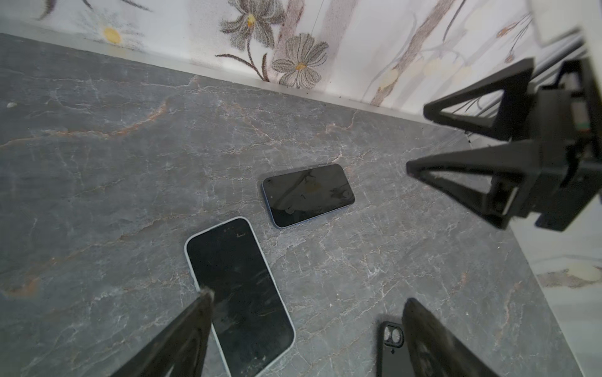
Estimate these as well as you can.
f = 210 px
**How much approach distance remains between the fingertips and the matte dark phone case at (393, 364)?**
Roughly 8.6 centimeters

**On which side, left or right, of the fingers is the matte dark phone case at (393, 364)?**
Right

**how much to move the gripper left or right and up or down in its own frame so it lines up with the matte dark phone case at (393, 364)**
Right 11.4 centimeters / down 23.2 centimeters

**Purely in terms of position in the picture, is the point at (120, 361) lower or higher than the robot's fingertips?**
Lower

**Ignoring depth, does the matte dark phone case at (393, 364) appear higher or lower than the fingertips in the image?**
Lower

